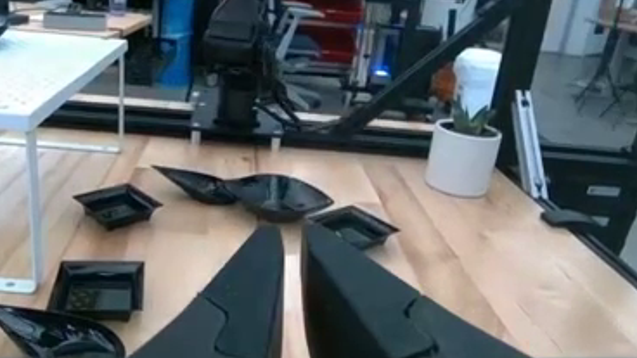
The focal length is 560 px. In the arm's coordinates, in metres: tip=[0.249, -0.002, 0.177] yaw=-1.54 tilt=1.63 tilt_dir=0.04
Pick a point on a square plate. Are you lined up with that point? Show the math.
Square plate: at (97, 287)
Where the gripper would land, going straight down: below the picture
Offset right in the picture: about -0.098 m
Offset up in the picture: about 0.254 m
Picture right, in the arm's axes = (cos(yaw), sin(yaw)) = (cos(-1.54), sin(-1.54)) = (0.031, -1.000)
Picture up, in the arm's axes = (-sin(yaw), cos(yaw)) = (1.000, 0.031)
Move = offset right * picture right + offset up * picture up = -0.098 * (0.031, -1.000) + 0.254 * (1.000, 0.031) = (0.251, 0.106) m
New position = tip + move = (0.249, -0.002) + (0.251, 0.106) = (0.500, 0.104) m
Distance to move = sqrt(0.251^2 + 0.106^2) = 0.272 m
Lined up (within 0.02 m)? 0.272 >= 0.02, so no
